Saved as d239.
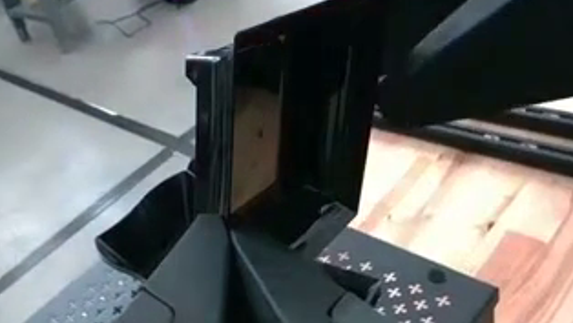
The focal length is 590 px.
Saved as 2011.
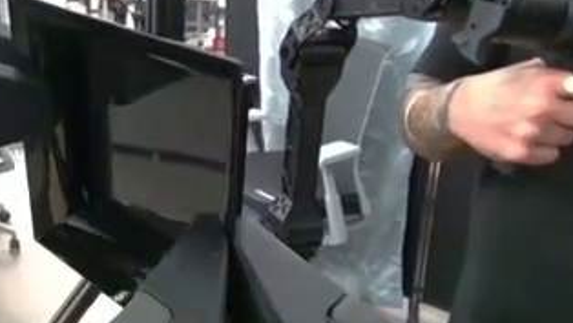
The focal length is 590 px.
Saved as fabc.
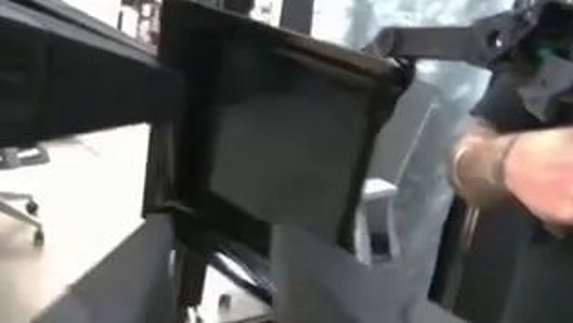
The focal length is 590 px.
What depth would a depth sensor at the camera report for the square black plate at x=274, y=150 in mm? Looking through the camera, the square black plate at x=274, y=150 is about 129 millimeters away.
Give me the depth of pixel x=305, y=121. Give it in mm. Along the camera's viewing axis, pixel x=305, y=121 is 123 millimeters out.
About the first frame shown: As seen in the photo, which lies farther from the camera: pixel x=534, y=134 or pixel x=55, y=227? Of the pair pixel x=534, y=134 and pixel x=55, y=227, the one farther out is pixel x=55, y=227.
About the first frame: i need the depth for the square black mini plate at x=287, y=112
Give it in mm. Measured from the camera, the square black mini plate at x=287, y=112 is 124 millimeters away.
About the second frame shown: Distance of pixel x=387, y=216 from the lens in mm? Pixel x=387, y=216 sits 2508 millimeters from the camera.
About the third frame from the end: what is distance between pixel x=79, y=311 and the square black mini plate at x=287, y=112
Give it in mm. Pixel x=79, y=311 and the square black mini plate at x=287, y=112 are 306 millimeters apart.
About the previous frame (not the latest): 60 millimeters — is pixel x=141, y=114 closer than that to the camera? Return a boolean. false
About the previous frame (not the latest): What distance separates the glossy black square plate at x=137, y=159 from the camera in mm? The glossy black square plate at x=137, y=159 has a depth from the camera of 119 millimeters.
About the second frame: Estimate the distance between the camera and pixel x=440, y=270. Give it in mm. The depth of pixel x=440, y=270 is 2545 millimeters.
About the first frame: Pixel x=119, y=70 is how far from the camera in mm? Judging by eye, pixel x=119, y=70 is 3110 millimeters from the camera.
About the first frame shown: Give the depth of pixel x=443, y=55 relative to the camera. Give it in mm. From the lens, pixel x=443, y=55 is about 123 millimeters away.
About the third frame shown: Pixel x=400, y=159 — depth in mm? Judging by eye, pixel x=400, y=159 is 2240 millimeters from the camera.
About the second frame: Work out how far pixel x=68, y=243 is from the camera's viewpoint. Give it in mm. The estimated depth of pixel x=68, y=243 from the camera is 135 millimeters.
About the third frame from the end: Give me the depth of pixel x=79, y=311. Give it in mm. Pixel x=79, y=311 is at a depth of 375 millimeters.
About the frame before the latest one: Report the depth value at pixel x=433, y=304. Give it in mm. The distance between the lens and pixel x=433, y=304 is 2586 millimeters.
